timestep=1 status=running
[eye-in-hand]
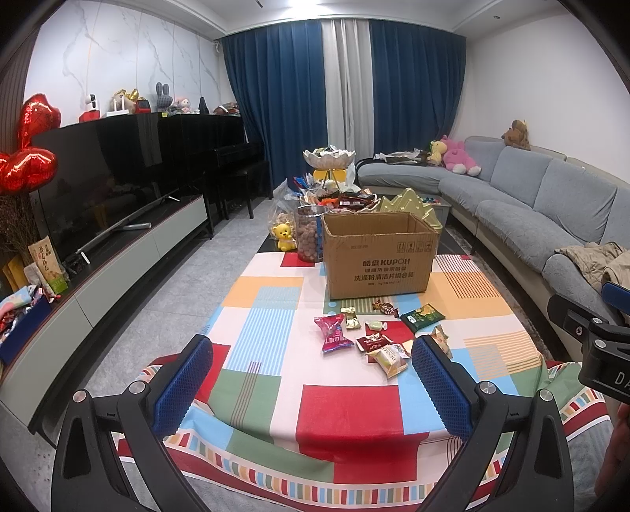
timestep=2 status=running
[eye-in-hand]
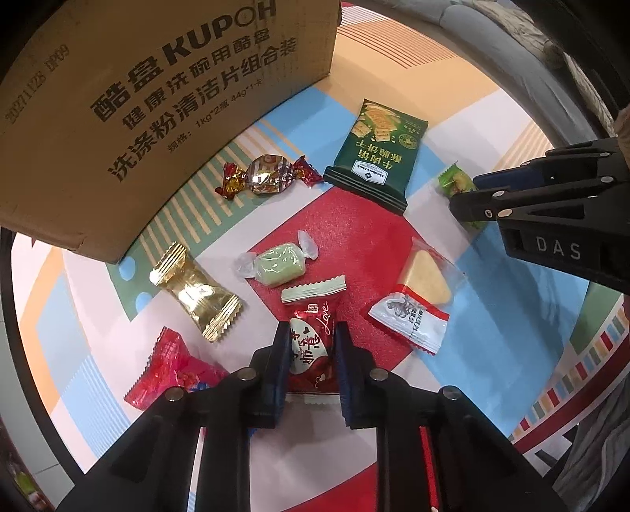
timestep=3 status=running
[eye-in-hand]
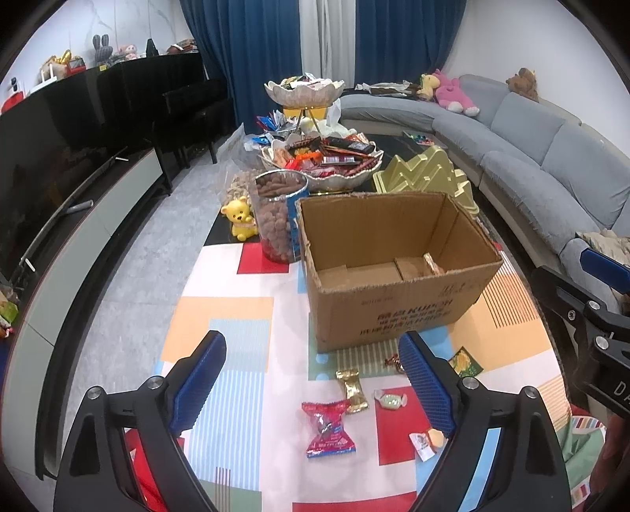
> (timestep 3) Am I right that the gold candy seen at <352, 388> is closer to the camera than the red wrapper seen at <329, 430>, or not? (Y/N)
N
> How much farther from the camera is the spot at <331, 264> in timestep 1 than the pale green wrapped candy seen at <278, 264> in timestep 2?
352mm
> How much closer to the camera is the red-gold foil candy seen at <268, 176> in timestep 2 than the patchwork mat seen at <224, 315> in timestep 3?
240mm
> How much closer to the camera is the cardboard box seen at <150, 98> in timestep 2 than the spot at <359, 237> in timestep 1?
375mm
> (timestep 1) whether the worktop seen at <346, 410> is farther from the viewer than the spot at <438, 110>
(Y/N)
N
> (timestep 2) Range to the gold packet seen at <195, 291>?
124mm
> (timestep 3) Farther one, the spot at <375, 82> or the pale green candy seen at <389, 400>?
The spot at <375, 82>
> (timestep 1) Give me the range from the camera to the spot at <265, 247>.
777mm
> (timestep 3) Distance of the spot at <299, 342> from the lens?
336mm
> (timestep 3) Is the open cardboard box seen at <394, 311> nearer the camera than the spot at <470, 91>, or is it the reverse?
The open cardboard box seen at <394, 311>
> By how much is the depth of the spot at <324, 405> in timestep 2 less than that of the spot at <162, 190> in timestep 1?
1464mm
